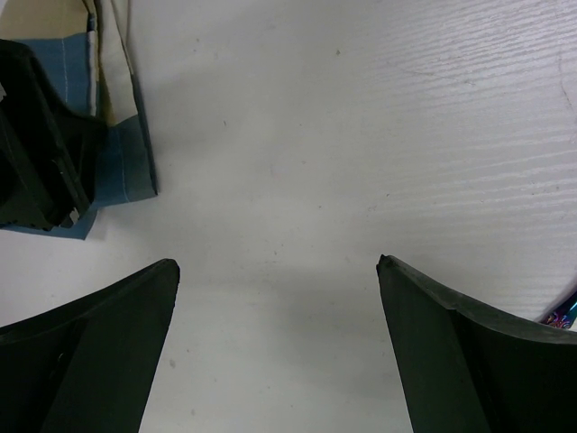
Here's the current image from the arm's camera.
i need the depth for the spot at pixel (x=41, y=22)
25.5cm

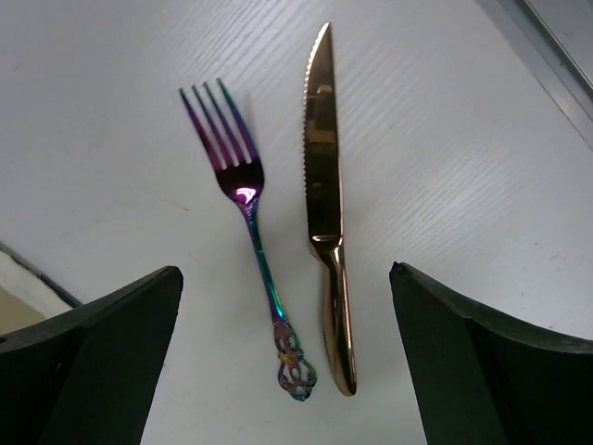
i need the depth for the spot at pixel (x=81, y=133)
19.9cm

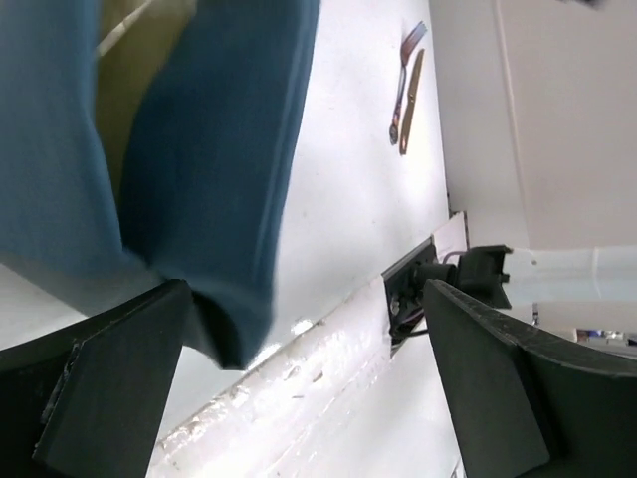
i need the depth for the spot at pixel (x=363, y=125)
49.2cm

